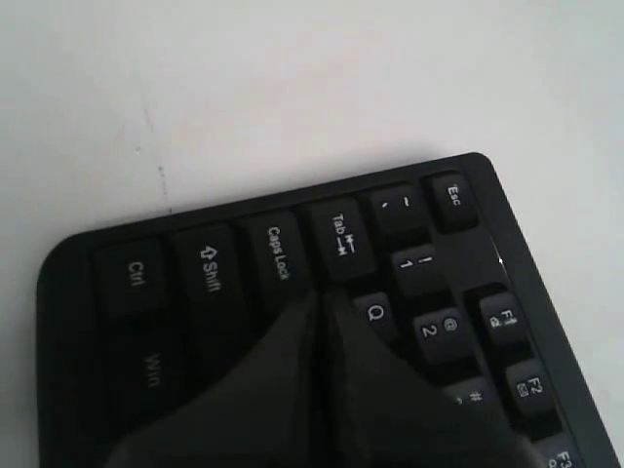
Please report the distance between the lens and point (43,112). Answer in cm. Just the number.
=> 15.3
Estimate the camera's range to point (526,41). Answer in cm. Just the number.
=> 20.3
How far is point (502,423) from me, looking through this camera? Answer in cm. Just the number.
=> 12.7
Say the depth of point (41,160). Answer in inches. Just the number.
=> 5.8
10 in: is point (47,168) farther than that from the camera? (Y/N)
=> N
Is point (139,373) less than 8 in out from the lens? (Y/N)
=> Y
